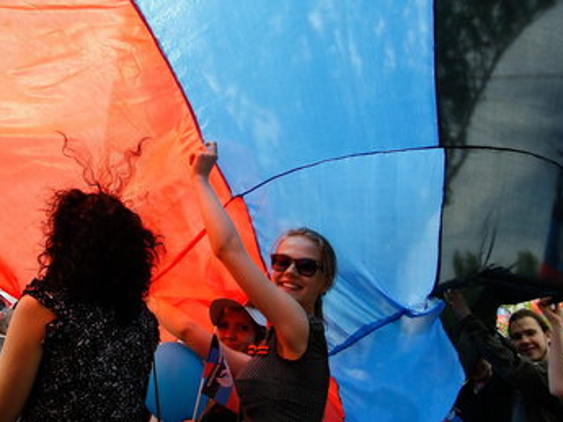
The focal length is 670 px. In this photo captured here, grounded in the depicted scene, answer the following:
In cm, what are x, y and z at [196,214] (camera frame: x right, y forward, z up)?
(-36, 277, -1)

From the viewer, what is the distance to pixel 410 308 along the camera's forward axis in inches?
129

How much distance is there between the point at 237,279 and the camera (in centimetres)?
184

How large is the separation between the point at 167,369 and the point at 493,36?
1.59 m

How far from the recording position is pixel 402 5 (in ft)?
8.04

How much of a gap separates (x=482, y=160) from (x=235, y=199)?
1049mm

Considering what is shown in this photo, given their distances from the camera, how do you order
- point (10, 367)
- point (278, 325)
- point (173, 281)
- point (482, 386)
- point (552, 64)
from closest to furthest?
point (10, 367) → point (278, 325) → point (552, 64) → point (173, 281) → point (482, 386)

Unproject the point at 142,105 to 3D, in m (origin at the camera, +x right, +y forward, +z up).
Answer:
(-0.54, 2.56, 0.41)

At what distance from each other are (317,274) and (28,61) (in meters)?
1.27

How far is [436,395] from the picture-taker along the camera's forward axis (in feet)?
11.3

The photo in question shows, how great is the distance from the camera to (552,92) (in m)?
2.34

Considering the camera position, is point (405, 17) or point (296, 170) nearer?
point (405, 17)

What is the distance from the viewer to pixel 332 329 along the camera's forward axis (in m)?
3.26

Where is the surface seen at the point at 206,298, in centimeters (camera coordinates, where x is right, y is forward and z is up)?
(-33, 291, -39)

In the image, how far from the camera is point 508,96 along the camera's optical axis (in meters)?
2.44

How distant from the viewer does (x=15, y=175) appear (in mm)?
2544

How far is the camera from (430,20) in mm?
2471

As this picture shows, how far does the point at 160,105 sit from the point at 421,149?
1.15 metres

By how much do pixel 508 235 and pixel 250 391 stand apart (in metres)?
1.41

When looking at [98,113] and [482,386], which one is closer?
[98,113]

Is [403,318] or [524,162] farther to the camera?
[403,318]

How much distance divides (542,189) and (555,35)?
618 mm

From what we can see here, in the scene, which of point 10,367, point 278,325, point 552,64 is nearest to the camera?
point 10,367
